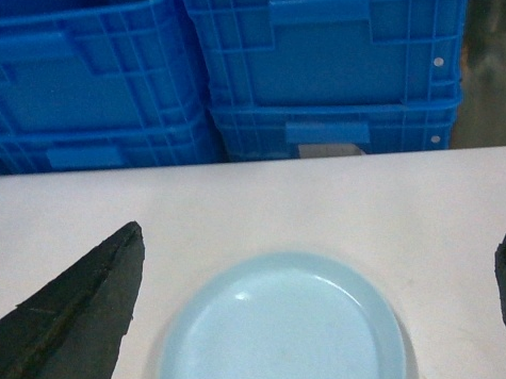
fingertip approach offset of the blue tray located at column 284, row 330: 14.6 cm.
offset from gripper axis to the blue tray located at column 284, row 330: 0.6 cm to the left, then 23.3 cm down.
